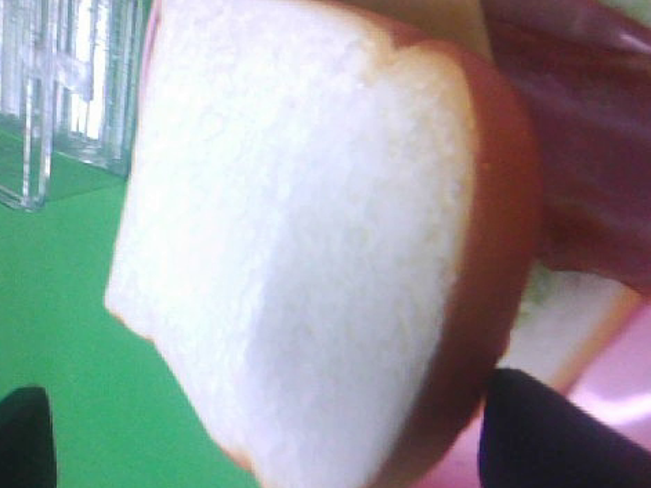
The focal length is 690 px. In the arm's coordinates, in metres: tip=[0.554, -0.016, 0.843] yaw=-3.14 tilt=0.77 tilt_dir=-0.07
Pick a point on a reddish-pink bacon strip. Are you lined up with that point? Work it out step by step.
Reddish-pink bacon strip: pixel (601, 151)
Going straight down, the gripper lands at: (508, 280)
Gap right in the image ≈ 0.028 m
Gap up in the image ≈ 0.044 m
Image right, in the arm's axes = (cos(yaw), sin(yaw)) = (cos(-3.14), sin(-3.14)) = (-1.000, -0.002)
Image up, in the arm's axes = (-sin(yaw), cos(yaw)) = (0.002, -1.000)
Move = gap right × image right + gap up × image up = 0.028 × (-1.000, -0.002) + 0.044 × (0.002, -1.000) = (-0.028, -0.044) m
Target = tip + move = (0.554, -0.016) + (-0.028, -0.044) = (0.526, -0.060) m
Length of the move = √((-0.028)² + (-0.044)²) = 0.052 m
Lined up (within 0.02 m)? 0.052 ≥ 0.02, so no
